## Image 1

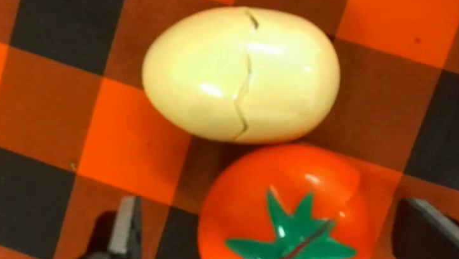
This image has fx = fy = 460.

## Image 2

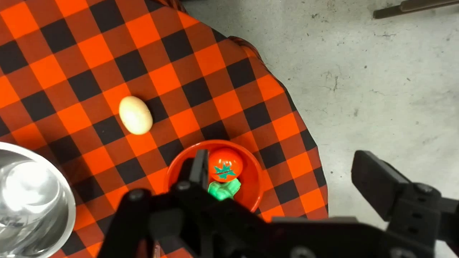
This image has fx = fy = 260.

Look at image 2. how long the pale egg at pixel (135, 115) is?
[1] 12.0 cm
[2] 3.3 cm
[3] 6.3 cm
3
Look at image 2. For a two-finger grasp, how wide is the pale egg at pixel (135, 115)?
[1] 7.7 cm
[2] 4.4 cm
2
